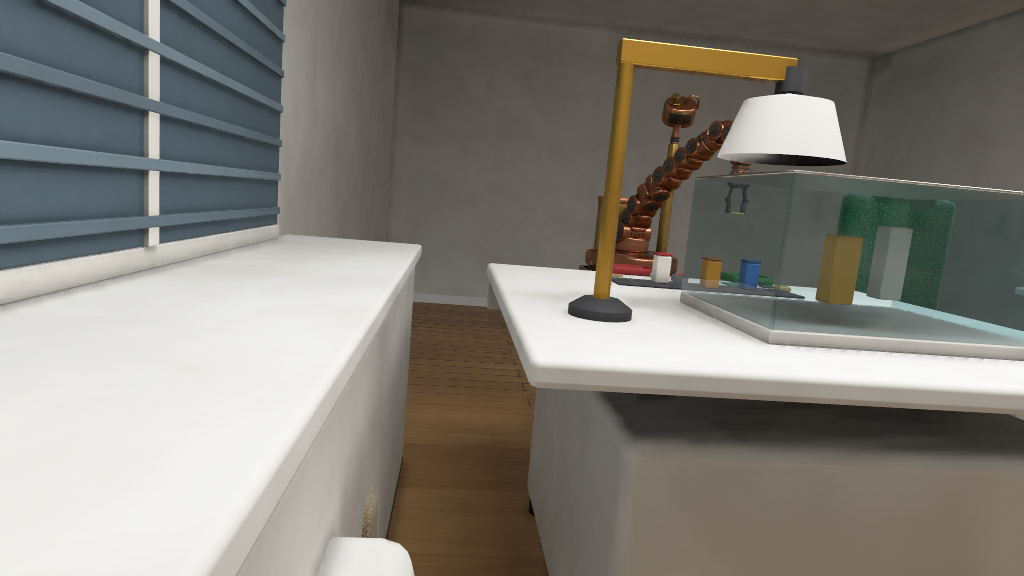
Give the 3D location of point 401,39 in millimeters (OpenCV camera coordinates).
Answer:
(-1142, -2568, 6302)

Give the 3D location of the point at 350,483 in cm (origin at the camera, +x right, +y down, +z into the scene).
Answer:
(-26.6, 32.2, 100.5)

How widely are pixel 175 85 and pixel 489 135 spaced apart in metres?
5.388

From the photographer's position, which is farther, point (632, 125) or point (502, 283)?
point (632, 125)

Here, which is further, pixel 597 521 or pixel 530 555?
pixel 530 555

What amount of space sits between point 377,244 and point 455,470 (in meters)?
0.969

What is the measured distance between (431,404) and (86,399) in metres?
2.739

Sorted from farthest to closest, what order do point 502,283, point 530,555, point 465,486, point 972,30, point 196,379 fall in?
point 972,30
point 465,486
point 530,555
point 502,283
point 196,379

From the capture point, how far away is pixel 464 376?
12.384 feet

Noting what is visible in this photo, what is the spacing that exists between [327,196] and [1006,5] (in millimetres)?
5557

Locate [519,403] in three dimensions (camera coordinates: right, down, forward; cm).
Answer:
(4.1, 63.7, 336.2)

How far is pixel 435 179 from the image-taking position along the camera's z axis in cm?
654.6

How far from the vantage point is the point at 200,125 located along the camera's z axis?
142.3 cm

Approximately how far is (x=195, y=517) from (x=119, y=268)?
3.107 feet

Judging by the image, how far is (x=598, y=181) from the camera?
670.7 cm

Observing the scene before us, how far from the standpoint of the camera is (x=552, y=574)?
1.645 metres

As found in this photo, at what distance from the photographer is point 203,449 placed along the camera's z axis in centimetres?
45.9

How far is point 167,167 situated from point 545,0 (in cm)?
528.1

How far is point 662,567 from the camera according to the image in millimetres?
1113

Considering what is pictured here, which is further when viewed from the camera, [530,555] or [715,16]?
[715,16]

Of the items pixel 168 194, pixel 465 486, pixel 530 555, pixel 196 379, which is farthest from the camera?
pixel 465 486

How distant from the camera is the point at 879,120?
6.590 metres

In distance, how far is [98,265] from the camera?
1.061 metres
